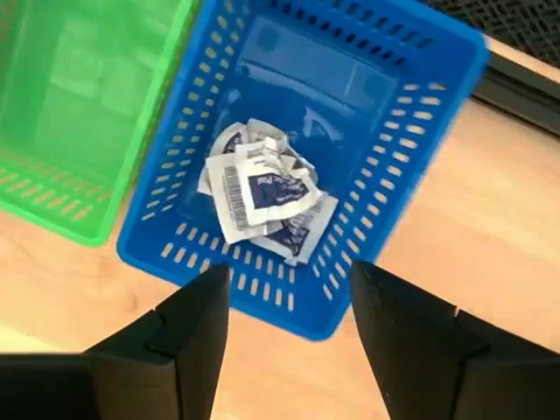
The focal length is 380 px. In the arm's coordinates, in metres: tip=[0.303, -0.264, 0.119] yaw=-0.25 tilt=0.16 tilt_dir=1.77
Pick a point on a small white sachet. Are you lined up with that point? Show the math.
Small white sachet: at (293, 240)
Going straight down, the gripper lands at: (284, 210)
Gap right in the picture ≈ 0.006 m
Gap up in the picture ≈ -0.022 m
Picture right, in the arm's axes = (cos(yaw), sin(yaw)) = (cos(-0.25), sin(-0.25)) = (0.969, -0.247)
Picture up, in the arm's axes = (-sin(yaw), cos(yaw)) = (0.247, 0.969)
Move = gap right × picture right + gap up × picture up = 0.006 × (0.969, -0.247) + (-0.022) × (0.247, 0.969) = (0.000, -0.023) m
New position = tip + move = (0.303, -0.264) + (0.000, -0.023) = (0.303, -0.287) m
Distance to move = √(0.000² + (-0.023)²) = 0.023 m
Lined up (within 0.02 m)? 0.023 ≥ 0.02, so no
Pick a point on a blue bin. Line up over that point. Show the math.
Blue bin: at (356, 71)
Going straight down, the gripper lands at: (284, 210)
Gap right in the picture ≈ 0.037 m
Gap up in the picture ≈ 0.072 m
Picture right, in the arm's axes = (cos(yaw), sin(yaw)) = (cos(-0.25), sin(-0.25)) = (0.969, -0.247)
Picture up, in the arm's axes = (-sin(yaw), cos(yaw)) = (0.247, 0.969)
Move = gap right × picture right + gap up × picture up = 0.037 × (0.969, -0.247) + 0.072 × (0.247, 0.969) = (0.054, 0.061) m
New position = tip + move = (0.303, -0.264) + (0.054, 0.061) = (0.357, -0.203) m
Distance to move = √(0.054² + 0.061²) = 0.081 m
Lined up already (within 0.02 m)? 0.081 ≥ 0.02, so no
